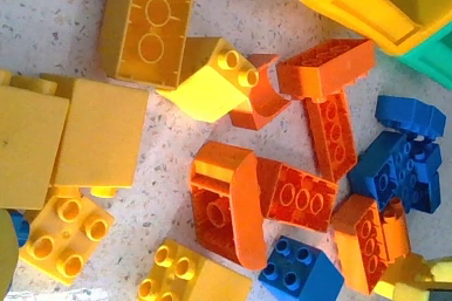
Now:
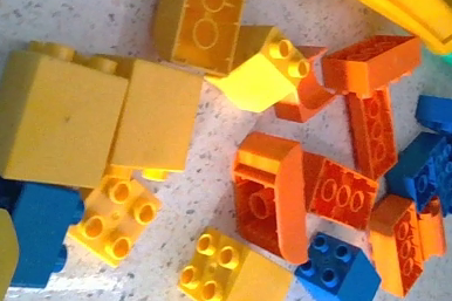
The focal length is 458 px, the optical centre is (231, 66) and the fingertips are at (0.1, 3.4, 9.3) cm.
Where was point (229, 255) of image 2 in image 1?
[185, 266]
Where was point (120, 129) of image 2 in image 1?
[62, 149]
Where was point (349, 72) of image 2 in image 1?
[303, 77]
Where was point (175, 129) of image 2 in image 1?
[121, 145]
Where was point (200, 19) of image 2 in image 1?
[145, 34]
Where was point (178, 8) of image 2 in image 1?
[121, 25]
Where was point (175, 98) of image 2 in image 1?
[119, 115]
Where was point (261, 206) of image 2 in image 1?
[218, 215]
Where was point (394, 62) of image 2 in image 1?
[347, 66]
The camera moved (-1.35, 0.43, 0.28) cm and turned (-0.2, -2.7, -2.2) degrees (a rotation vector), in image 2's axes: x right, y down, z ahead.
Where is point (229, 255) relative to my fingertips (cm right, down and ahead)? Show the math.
Match in image 1: (185, 266)
Lens distortion: small
Corrected for the turn = (185, 266) rotated by (0.2, 2.7, 2.2) degrees = (199, 262)
Disparity in x = 199 - 229 = -30 px
Pixels from centre = 199 - 231 = -32 px
Depth = (focal length × move right - pixels from centre × move ahead) / disparity = (458 × (-1.35) - (-32) × 0.28) / (-30) = (-618.3 - (-8.96)) / (-30) = -609.34 / (-30) = 20.3 cm
Right of the camera = (x - centre x) × depth / focal length = (229 - 231) × 20.3 / 458 = -0.1 cm
Down from the camera = (y - centre y) × depth / focal length = (255 - 66) × 20.3 / 458 = 8.4 cm
Offset = (right, down, depth) - fingertips = (-0.1, 8.4, 20.3) - (0.1, 3.4, 9.3) = (-0.2, 5.0, 11.0) cm
Is that point where the fingertips would close? no
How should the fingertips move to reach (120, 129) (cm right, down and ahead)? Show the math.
Match in image 1: (62, 149)
Lens distortion: small
Corrected for the turn = (62, 149) rotated by (0.2, 2.7, 2.2) degrees = (83, 140)
Disparity in x = 83 - 120 = -37 px
Pixels from centre = 83 - 231 = -148 px
Depth = (focal length × move right - pixels from centre × move ahead) / disparity = (458 × (-1.35) - (-148) × 0.28) / (-37) = (-618.3 - (-41.44)) / (-37) = -576.86 / (-37) = 15.6 cm
Right of the camera = (x - centre x) × depth / focal length = (120 - 231) × 15.6 / 458 = -3.8 cm
Down from the camera = (y - centre y) × depth / focal length = (129 - 66) × 15.6 / 458 = 2.1 cm
Offset = (right, down, depth) - fingertips = (-3.8, 2.1, 15.6) - (0.1, 3.4, 9.3) = (-3.9, -1.3, 6.3) cm
Is that point where the fingertips would close? no
